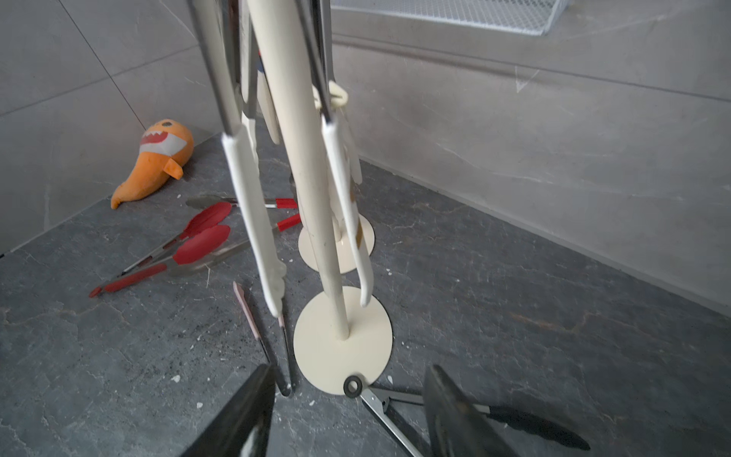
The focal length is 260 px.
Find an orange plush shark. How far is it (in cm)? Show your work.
Pixel: (166, 143)
Edge pixels: (140, 198), (179, 123)
Size in the image = √((179 − 140)² + (198 − 123)²) = 85 px
Real size ≈ 18.1 cm
Distance from the camera = focal length × real size ÷ size in the image = 260 × 18.1 ÷ 85 = 55.4 cm
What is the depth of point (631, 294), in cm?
37.5
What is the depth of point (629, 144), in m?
0.324
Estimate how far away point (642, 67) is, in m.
0.284
